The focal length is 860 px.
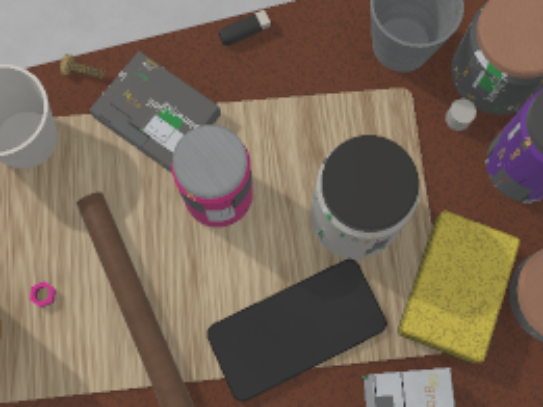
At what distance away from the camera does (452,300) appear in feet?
2.455

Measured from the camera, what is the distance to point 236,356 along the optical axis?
0.767 meters

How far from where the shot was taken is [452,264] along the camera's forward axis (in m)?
0.755

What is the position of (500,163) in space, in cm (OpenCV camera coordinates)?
(20.5, -3.6, 76.3)

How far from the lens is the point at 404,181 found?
668 millimetres

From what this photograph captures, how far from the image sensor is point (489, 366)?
2.544ft

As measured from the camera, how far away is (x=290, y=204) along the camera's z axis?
2.637 feet

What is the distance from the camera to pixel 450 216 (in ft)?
2.504

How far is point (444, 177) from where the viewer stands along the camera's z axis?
2.663 feet

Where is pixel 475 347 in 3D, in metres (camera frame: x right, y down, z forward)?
(0.174, 0.122, 0.740)

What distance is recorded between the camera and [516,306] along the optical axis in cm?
76.4

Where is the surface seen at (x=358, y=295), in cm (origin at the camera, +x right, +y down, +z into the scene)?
(7.9, 8.1, 77.8)
